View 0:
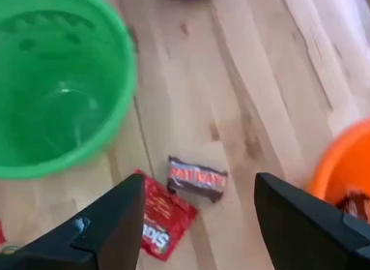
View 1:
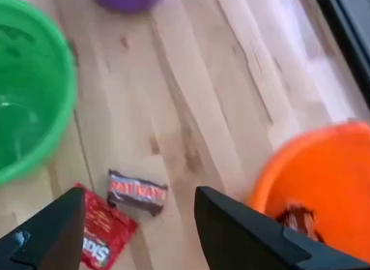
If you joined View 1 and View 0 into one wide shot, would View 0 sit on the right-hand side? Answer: No
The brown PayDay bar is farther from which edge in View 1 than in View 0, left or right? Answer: Right
